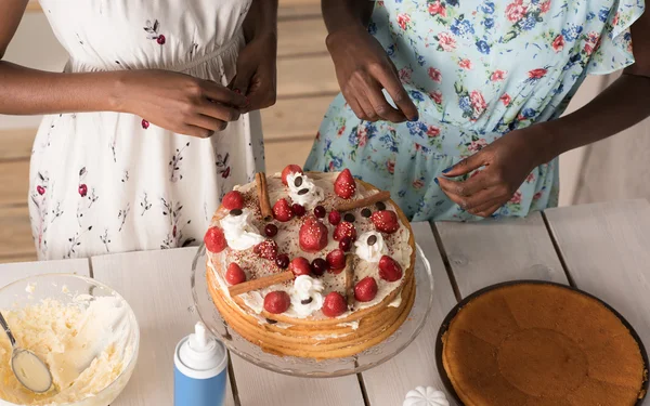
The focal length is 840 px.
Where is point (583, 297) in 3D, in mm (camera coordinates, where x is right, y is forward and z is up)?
(442, 1434, -161)

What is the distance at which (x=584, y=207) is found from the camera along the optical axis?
165 centimetres

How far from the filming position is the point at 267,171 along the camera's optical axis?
2.92 m

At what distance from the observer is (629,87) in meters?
1.55

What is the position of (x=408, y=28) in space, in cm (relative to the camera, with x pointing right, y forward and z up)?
(16, 156, 33)

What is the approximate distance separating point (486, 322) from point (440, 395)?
0.64ft

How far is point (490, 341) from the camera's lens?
136cm

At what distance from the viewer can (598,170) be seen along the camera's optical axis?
260 centimetres

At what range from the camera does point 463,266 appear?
1516mm

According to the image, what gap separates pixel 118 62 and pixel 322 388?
67 centimetres

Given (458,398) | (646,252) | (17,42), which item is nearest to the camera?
(458,398)

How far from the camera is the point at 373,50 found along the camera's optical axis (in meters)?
1.49

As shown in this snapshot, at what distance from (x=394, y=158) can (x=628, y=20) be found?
1.82 ft

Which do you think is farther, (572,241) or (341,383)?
(572,241)

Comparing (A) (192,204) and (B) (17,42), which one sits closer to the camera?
(A) (192,204)

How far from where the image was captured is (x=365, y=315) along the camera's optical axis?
1257mm

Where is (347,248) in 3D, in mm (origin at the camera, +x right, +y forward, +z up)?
(35, 1318, -72)

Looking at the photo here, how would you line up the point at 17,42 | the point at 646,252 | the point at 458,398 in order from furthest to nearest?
the point at 17,42 > the point at 646,252 > the point at 458,398

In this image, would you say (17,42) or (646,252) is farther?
(17,42)

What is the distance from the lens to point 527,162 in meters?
1.47

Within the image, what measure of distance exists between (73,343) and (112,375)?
3.7 inches

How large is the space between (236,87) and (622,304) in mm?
789

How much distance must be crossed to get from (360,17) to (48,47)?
116 centimetres
